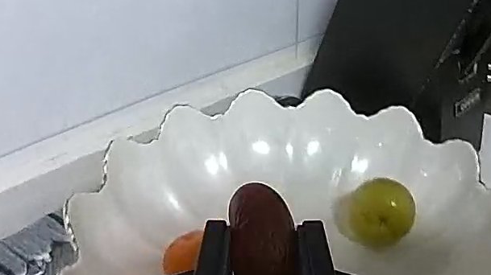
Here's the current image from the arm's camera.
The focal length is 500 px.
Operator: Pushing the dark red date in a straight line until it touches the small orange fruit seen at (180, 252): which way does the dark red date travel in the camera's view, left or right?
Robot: Left.
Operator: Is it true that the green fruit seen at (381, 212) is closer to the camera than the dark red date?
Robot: No.
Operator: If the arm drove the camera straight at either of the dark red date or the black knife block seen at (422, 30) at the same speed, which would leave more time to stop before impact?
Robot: The black knife block.
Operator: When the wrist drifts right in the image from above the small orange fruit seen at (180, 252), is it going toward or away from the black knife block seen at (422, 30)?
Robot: Toward.
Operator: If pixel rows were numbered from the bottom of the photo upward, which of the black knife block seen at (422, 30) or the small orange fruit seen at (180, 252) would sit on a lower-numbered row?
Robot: The small orange fruit.
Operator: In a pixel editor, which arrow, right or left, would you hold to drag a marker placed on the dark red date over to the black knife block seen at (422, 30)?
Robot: Right.
